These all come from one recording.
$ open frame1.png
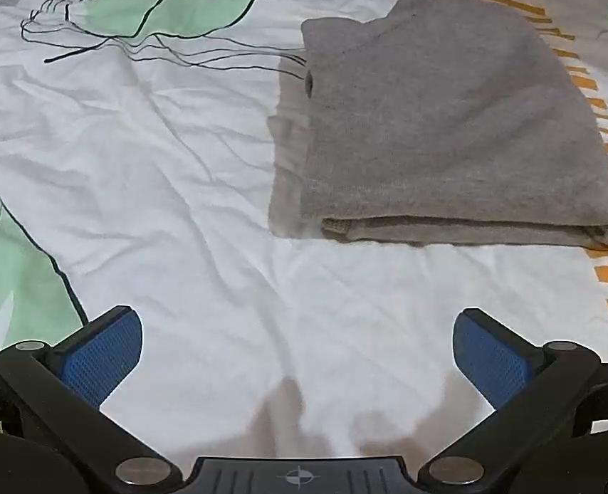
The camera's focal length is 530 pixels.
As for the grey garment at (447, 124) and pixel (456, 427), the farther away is the grey garment at (447, 124).
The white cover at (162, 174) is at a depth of 34.5 cm.
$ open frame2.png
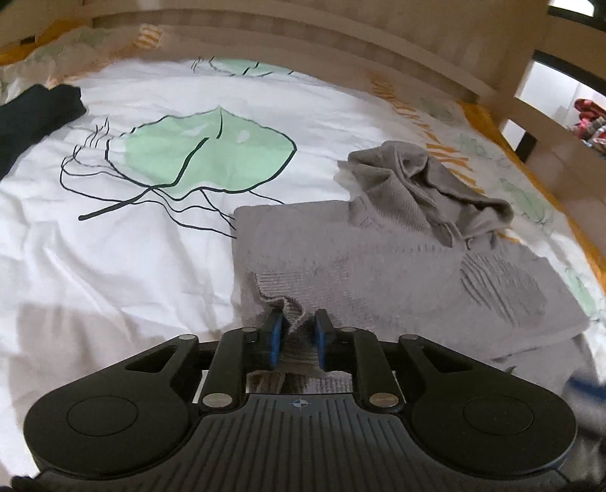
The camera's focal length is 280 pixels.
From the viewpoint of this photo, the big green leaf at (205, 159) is 26.9 cm away.
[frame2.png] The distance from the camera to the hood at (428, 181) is 35.0 cm.
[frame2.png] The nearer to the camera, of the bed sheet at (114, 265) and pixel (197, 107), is the bed sheet at (114, 265).
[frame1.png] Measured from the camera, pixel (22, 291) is 26.0 cm away.
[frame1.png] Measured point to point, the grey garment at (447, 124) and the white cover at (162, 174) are 19.0 cm apart.
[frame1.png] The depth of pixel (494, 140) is 31.3 cm.
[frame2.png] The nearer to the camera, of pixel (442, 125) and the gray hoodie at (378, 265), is the gray hoodie at (378, 265).
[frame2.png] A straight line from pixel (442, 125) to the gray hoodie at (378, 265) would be 72.7 cm long.
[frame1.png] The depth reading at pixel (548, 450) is 6.5 cm.
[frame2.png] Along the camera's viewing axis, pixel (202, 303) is 16.4 cm out.
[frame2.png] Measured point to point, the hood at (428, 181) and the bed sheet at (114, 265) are 37.4 cm apart.
